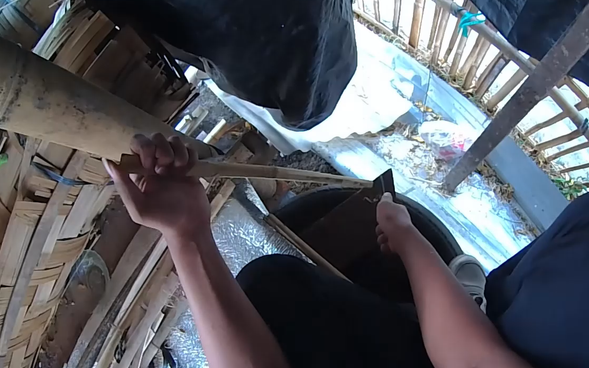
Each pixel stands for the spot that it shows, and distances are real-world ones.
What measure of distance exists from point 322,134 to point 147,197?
2.454 feet

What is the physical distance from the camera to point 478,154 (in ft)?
2.562

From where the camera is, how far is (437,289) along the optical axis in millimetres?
369

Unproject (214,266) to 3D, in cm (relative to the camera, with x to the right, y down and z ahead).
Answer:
(-9.1, 9.0, 34.8)

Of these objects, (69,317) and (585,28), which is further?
(69,317)

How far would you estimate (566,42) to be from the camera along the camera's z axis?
1.278 feet

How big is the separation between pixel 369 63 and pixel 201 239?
1070 mm

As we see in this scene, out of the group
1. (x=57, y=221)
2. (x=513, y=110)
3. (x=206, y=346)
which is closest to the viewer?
(x=206, y=346)

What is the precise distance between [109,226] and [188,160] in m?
0.456

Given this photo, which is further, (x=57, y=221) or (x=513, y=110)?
(x=513, y=110)

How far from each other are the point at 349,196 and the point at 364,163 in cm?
38.2

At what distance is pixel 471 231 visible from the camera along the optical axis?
3.067 feet

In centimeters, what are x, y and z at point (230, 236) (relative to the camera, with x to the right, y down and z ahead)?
(-11.4, 9.0, 56.6)

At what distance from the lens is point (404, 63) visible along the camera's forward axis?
43.34 inches

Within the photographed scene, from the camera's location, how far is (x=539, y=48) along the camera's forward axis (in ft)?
1.654

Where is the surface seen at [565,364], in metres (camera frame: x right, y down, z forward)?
(0.241, 0.159, 0.180)

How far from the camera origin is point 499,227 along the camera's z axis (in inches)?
38.11

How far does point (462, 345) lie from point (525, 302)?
8.8 cm

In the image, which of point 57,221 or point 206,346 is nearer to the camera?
point 206,346

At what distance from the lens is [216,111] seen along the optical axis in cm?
132.5

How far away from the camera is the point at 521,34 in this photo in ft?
1.682

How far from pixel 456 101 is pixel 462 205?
38.3 centimetres

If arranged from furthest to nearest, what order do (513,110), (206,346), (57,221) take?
(513,110) → (57,221) → (206,346)
